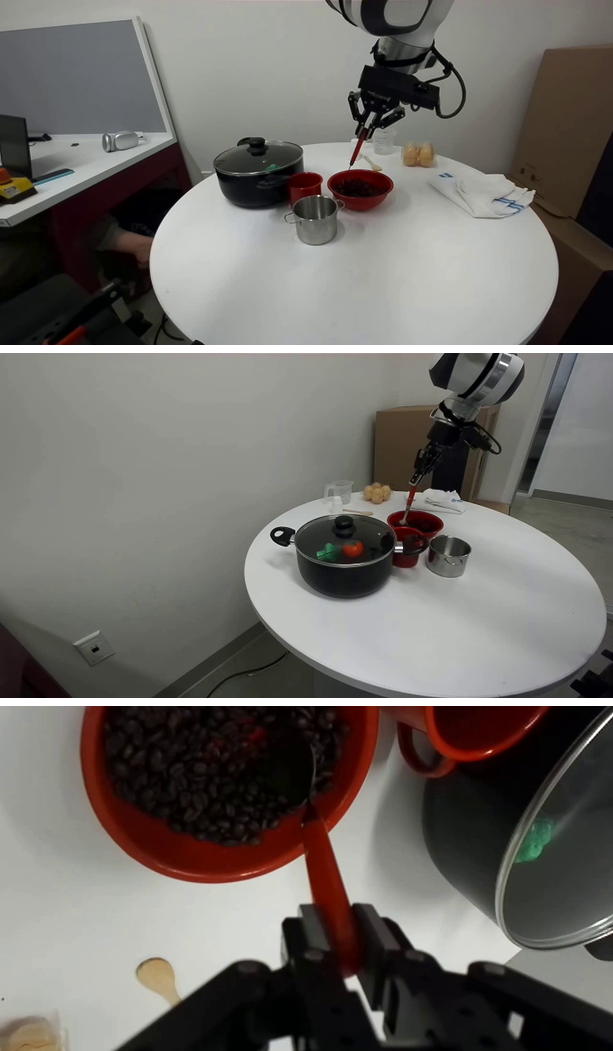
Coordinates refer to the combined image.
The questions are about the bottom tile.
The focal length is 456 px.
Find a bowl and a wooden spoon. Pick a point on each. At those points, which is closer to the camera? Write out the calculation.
Bowl: at (219, 868), depth ≈ 27.5 cm
Wooden spoon: at (158, 975), depth ≈ 38.9 cm
Compare the depths: 27.5 < 38.9
Closer: bowl
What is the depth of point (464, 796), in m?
0.308
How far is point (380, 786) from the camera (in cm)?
35.1
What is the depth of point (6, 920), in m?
0.313
